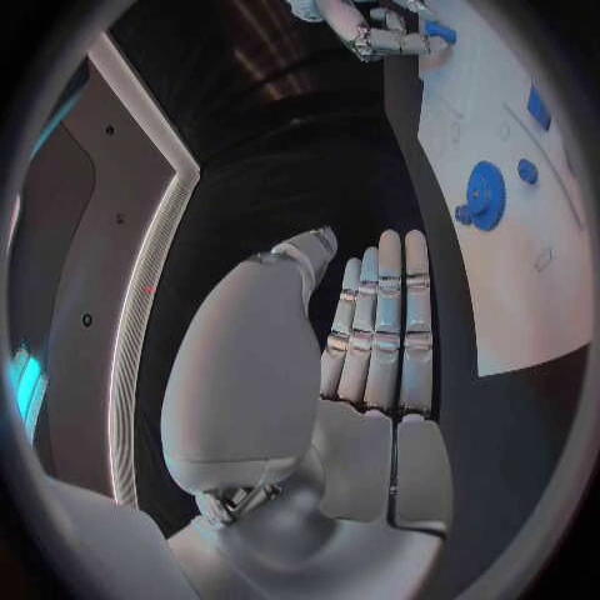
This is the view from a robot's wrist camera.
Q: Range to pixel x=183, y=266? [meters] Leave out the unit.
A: 0.944
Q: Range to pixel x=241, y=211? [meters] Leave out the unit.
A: 0.874
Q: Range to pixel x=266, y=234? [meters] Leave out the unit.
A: 0.777
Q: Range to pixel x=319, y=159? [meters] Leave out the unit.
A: 0.794
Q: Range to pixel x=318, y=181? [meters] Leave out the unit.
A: 0.760
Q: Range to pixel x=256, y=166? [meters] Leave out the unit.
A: 0.943
